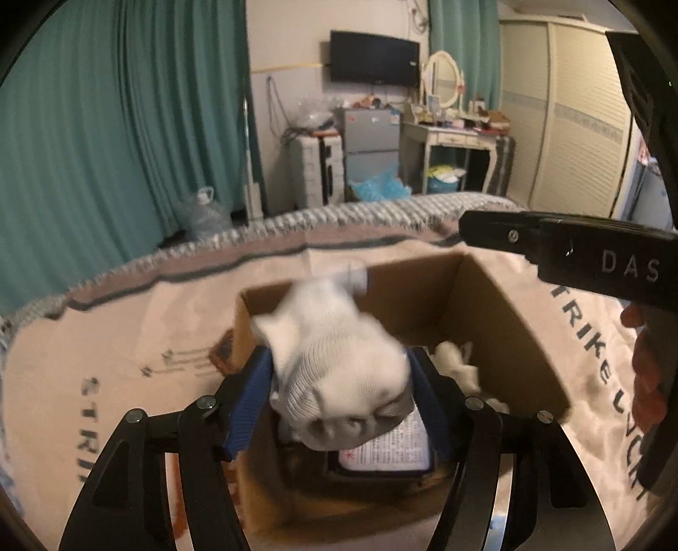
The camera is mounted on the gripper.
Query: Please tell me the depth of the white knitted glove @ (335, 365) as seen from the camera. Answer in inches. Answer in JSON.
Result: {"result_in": 4.0}
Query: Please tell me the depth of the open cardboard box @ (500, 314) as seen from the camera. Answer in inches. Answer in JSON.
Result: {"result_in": 7.6}
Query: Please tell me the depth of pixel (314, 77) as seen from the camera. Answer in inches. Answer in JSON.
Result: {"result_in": 56.1}
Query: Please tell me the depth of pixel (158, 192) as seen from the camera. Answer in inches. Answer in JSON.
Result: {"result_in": 61.2}
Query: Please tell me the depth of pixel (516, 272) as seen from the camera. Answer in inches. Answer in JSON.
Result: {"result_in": 13.0}
